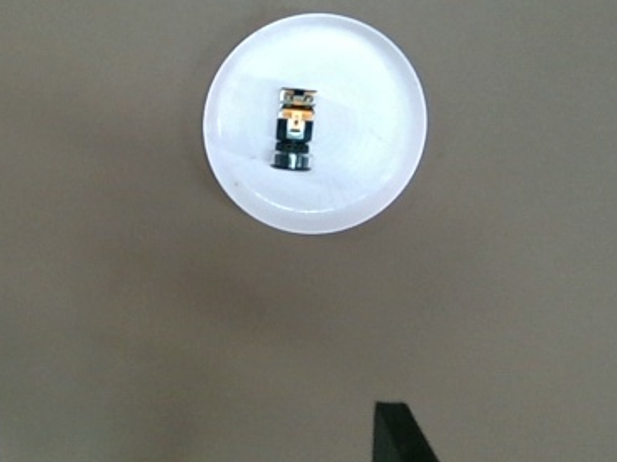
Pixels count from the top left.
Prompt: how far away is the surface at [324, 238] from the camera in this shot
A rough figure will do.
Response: About 58 centimetres.

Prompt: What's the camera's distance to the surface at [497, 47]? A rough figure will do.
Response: About 55 centimetres.

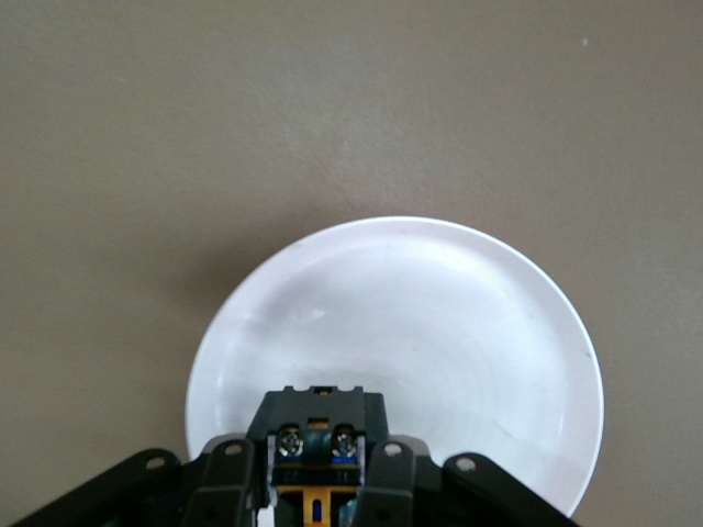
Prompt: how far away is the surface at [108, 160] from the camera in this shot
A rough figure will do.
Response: About 19 centimetres.

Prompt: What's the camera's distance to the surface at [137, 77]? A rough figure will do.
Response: About 18 centimetres.

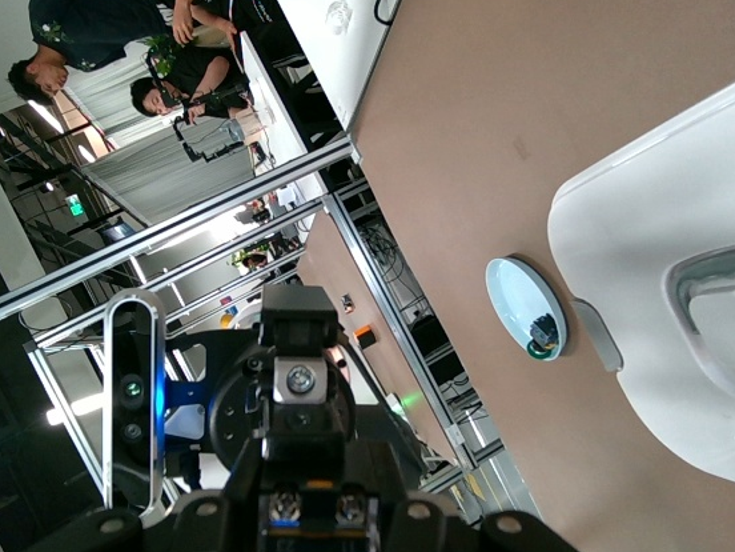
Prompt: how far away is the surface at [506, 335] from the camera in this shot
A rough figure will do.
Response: About 97 centimetres.

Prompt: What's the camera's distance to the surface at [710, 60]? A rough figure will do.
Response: About 39 centimetres.

